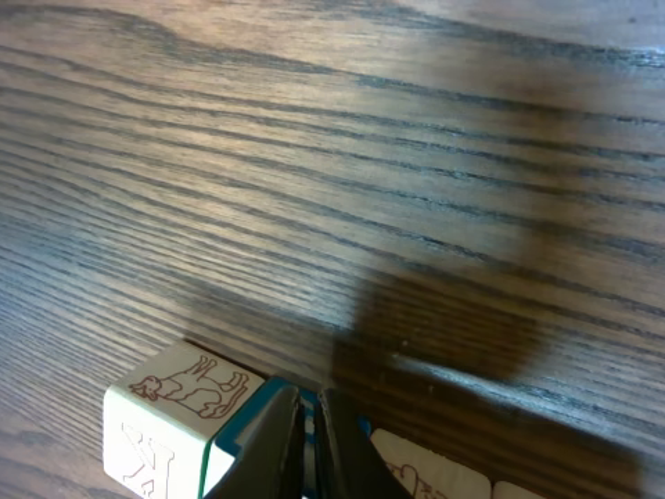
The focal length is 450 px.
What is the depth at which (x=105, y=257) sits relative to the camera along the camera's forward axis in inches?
5.37

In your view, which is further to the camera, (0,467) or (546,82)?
(0,467)

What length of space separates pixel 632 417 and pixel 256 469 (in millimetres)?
76

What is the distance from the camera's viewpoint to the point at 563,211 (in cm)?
8.6

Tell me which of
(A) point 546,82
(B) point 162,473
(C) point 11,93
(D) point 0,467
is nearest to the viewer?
(A) point 546,82

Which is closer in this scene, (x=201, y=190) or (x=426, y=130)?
(x=426, y=130)

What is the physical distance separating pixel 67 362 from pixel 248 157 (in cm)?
11.2

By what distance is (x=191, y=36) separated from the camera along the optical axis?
0.10m

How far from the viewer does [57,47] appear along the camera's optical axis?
0.12m

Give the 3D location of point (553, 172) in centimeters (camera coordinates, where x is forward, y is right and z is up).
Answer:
(8.5, 4.1, 1.4)

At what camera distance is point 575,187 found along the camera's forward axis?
0.277 feet

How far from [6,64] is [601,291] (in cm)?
17.0

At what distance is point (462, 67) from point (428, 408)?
75 mm

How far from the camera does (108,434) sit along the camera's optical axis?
4.33 inches

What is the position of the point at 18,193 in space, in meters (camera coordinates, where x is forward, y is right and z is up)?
(0.145, -0.106, 0.019)

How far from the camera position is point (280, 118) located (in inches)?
4.03

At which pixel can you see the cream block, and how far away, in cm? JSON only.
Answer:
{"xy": [175, 406], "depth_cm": 10.5}

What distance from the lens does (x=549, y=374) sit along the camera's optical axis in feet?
0.31
